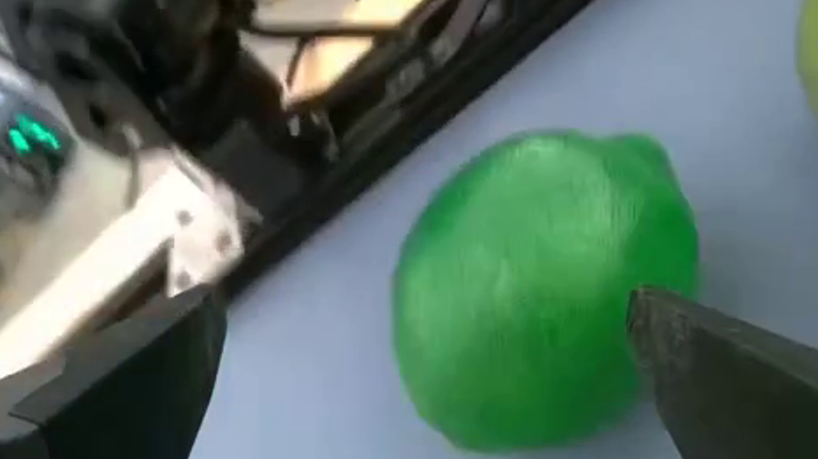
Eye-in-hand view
Does the end effector need a leftward or rightward shift to align with the green lime at (537,310)? Reply in plain English.
For the green lime at (537,310), it's right.

What advance is still needed to bring the fingertips level with the green lime at (537,310)? [cm] Reply in plain English.
Approx. 0.9 centimeters.

